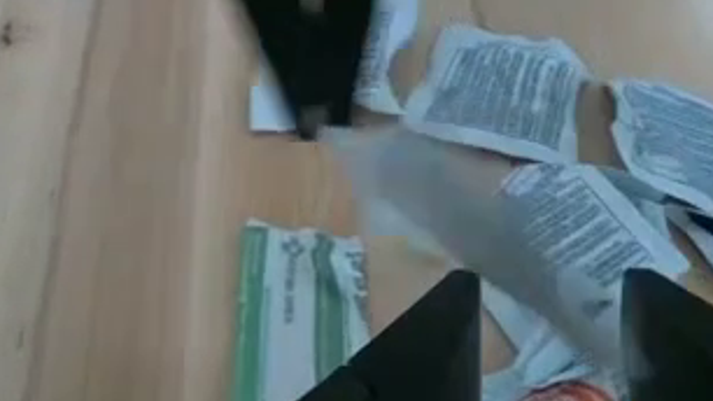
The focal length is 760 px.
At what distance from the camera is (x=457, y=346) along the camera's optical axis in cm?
8.0

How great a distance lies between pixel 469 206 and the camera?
202 millimetres

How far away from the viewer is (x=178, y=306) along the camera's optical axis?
0.193m

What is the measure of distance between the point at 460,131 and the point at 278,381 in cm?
8.5

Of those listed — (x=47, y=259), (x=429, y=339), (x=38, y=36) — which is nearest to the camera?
(x=429, y=339)

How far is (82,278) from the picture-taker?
199 mm

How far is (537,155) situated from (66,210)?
126 millimetres

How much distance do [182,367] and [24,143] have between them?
0.276 ft

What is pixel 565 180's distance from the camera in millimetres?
201

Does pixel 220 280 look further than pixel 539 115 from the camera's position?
No

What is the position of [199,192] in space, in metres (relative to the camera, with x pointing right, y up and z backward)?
(-0.041, 0.002, -0.213)

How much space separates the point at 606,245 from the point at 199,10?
0.497ft

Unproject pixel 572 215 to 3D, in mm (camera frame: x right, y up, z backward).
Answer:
(57, -4, -195)

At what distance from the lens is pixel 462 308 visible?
9.0 centimetres

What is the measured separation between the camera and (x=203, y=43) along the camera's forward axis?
24.6 centimetres

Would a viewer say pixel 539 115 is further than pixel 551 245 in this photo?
Yes

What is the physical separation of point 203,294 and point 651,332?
130 mm

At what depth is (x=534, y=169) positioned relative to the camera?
205mm

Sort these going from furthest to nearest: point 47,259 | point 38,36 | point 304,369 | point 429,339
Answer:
point 38,36 > point 47,259 > point 304,369 > point 429,339

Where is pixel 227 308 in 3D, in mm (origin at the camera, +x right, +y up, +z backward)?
(-30, -26, -193)

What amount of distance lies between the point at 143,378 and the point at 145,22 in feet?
0.395

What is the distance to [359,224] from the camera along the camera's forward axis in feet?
0.673

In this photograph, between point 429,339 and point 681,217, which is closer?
point 429,339
